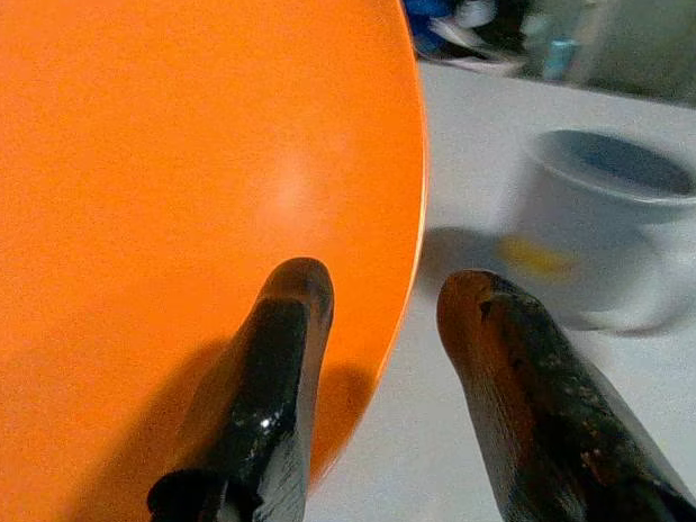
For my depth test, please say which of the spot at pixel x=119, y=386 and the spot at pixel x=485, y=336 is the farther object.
spot at pixel x=119, y=386
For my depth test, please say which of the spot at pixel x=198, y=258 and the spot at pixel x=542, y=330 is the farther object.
spot at pixel x=198, y=258
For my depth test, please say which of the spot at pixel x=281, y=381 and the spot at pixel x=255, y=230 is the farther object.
spot at pixel x=255, y=230
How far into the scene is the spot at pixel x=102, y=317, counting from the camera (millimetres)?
127
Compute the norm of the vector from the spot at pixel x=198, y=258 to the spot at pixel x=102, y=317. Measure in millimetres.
31
